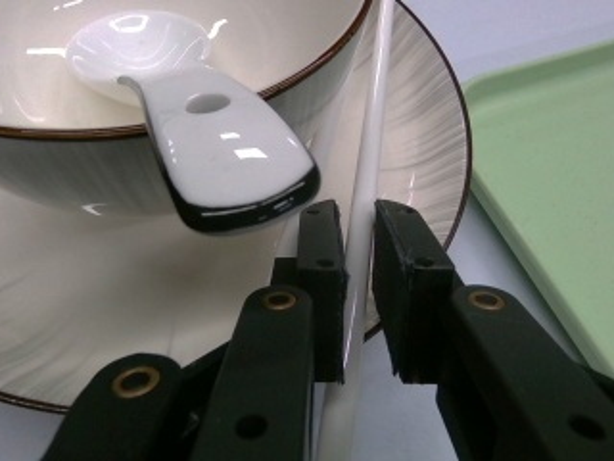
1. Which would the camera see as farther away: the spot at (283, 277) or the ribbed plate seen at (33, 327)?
ribbed plate seen at (33, 327)
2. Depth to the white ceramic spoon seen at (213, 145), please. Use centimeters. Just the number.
5
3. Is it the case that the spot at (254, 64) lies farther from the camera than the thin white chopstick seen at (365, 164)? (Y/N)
Y.
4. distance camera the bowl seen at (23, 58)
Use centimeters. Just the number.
12
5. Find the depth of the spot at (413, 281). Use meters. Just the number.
0.07
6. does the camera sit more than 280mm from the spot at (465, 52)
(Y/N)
N.
